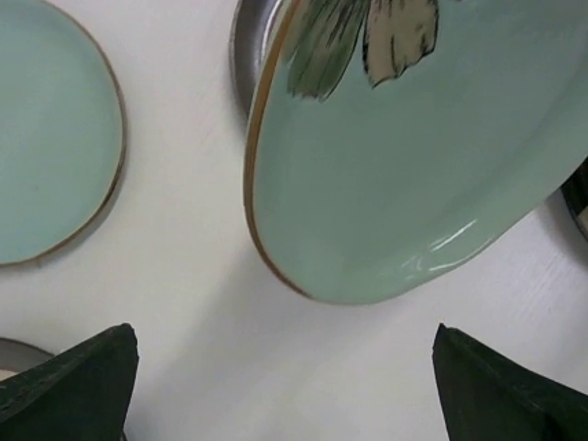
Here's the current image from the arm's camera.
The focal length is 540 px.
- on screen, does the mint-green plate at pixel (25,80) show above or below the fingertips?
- Above.
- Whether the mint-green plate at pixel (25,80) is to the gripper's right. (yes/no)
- no
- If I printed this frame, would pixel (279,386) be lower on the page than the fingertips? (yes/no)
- Yes.
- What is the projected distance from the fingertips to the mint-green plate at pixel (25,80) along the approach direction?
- Approx. 29 centimeters.
